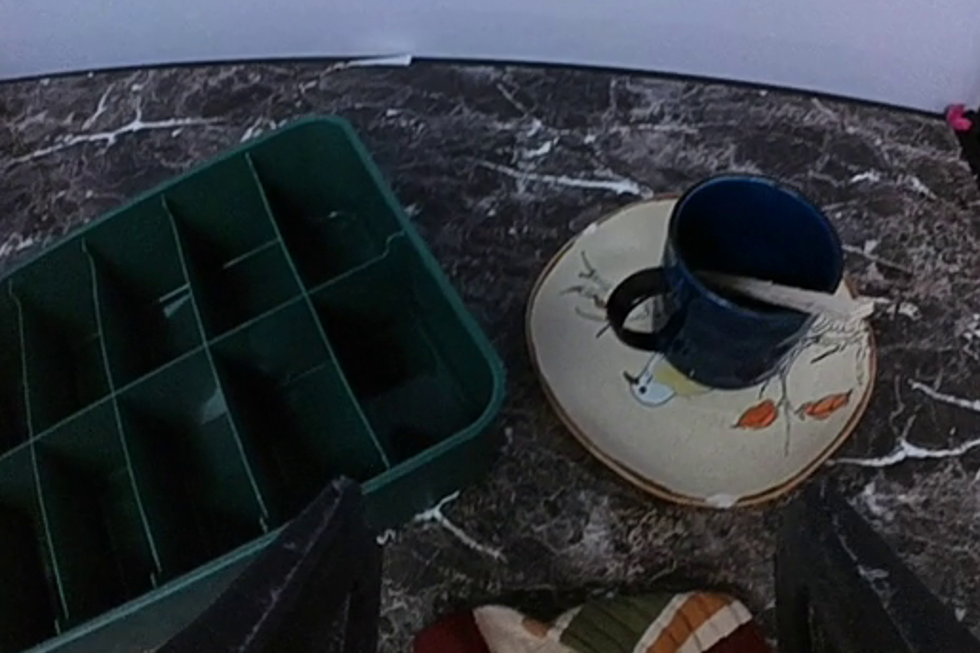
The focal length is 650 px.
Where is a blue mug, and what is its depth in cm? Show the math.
Pixel: (735, 225)
Edge pixels: (672, 363), (794, 193)
Apparent span = √((794 - 672)² + (363 - 193)²) = 209 px
Physical span ≈ 11.1 cm
Distance from the camera = focal length × physical span / apparent span = 650 × 11.1 / 209 = 34.5 cm
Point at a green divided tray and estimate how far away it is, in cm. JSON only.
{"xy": [250, 337], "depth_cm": 31.1}
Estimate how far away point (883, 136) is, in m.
0.507
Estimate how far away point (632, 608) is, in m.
0.276
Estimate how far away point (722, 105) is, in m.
0.516
